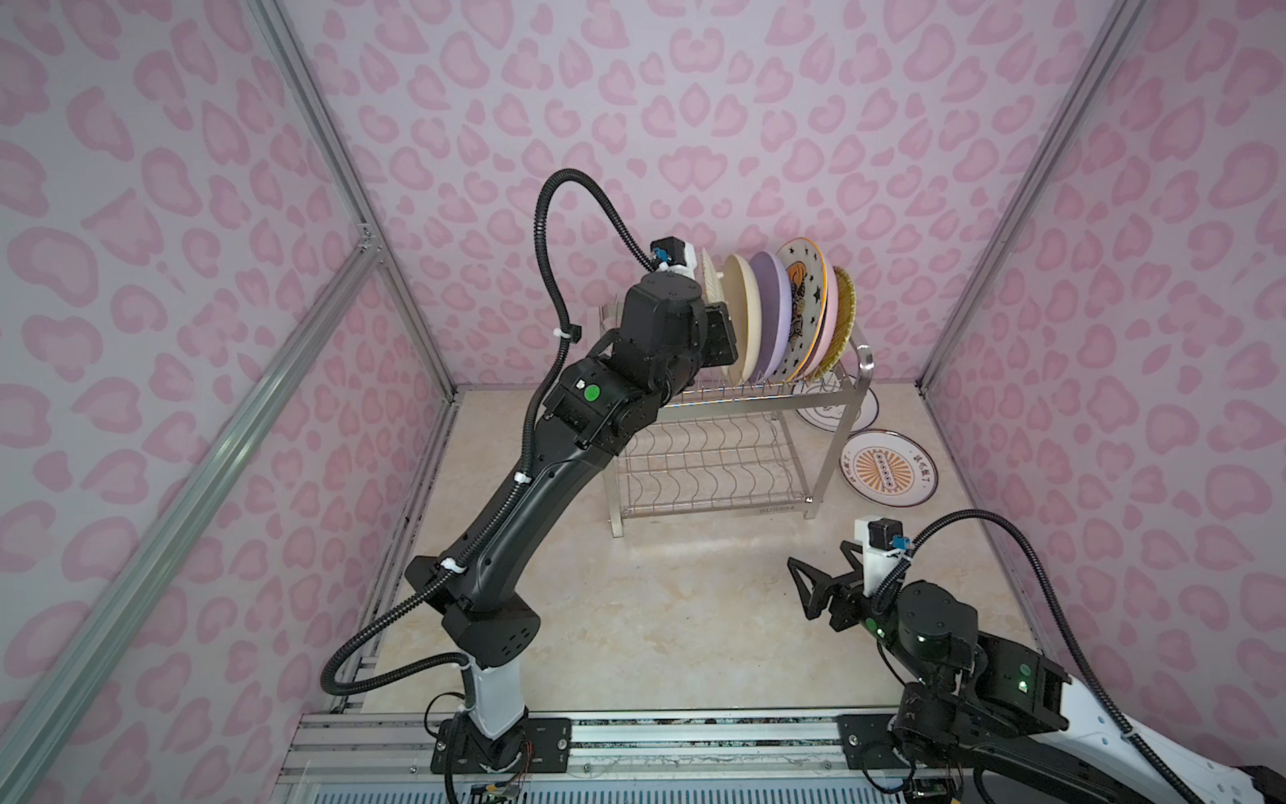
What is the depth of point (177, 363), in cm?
59.0
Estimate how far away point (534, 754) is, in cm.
73.7
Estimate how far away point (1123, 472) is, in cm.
75.6
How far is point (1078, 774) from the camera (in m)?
0.560
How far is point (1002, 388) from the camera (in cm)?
101.1
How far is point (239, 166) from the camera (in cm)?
67.2
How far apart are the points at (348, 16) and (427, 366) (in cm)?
64.7
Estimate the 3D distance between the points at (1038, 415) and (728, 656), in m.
0.713
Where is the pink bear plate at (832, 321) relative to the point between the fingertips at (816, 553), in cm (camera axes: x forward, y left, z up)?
-2.7, -1.3, 31.9
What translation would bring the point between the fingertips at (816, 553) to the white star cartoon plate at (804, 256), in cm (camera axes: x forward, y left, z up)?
2.5, 0.9, 42.5
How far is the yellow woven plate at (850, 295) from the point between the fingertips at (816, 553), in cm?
36.5
